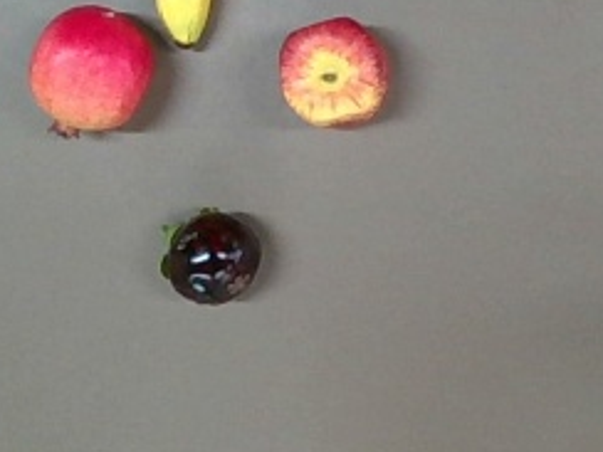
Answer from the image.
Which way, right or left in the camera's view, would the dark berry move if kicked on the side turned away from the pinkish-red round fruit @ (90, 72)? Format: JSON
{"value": "left"}
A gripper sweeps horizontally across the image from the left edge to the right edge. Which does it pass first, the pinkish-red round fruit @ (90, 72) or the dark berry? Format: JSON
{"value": "the pinkish-red round fruit"}
